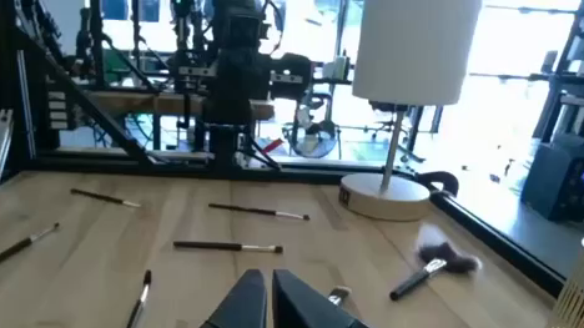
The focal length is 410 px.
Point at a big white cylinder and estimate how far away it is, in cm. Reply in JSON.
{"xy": [417, 31], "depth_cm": 51.5}
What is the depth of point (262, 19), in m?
0.56
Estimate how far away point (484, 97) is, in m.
4.30
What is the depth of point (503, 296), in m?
0.44
